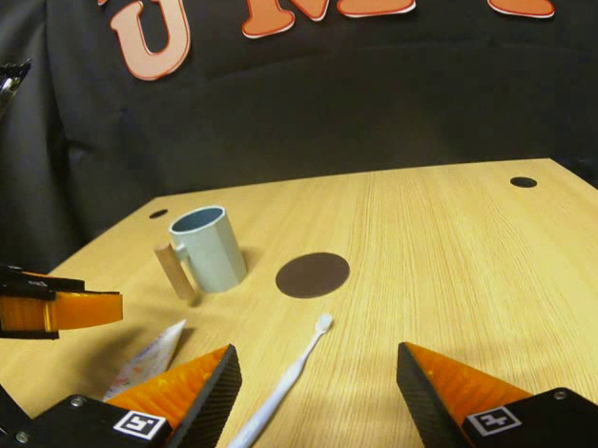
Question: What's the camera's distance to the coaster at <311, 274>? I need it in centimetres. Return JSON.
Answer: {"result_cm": 34.8}

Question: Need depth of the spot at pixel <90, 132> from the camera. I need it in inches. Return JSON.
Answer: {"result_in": 27.4}

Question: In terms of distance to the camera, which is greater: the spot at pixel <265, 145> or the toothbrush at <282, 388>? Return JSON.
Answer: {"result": "spot at pixel <265, 145>"}

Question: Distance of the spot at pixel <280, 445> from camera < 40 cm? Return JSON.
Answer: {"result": true}

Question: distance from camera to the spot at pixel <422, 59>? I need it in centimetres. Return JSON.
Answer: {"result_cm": 45.5}

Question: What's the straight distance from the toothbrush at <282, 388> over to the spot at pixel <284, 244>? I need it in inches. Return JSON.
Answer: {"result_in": 10.0}

